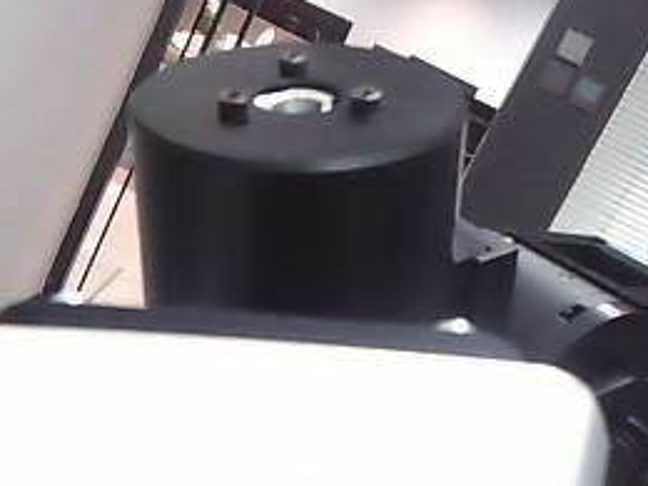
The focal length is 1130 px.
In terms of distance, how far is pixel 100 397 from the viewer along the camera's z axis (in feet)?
0.362

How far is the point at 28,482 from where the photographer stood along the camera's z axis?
0.108 meters

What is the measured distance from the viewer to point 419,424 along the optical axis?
0.361ft

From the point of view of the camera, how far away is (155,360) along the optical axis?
111 millimetres

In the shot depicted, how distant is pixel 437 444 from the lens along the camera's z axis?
0.110m

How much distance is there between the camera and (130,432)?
10.9 cm

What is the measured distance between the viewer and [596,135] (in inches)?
129.72

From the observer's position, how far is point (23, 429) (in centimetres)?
10.9
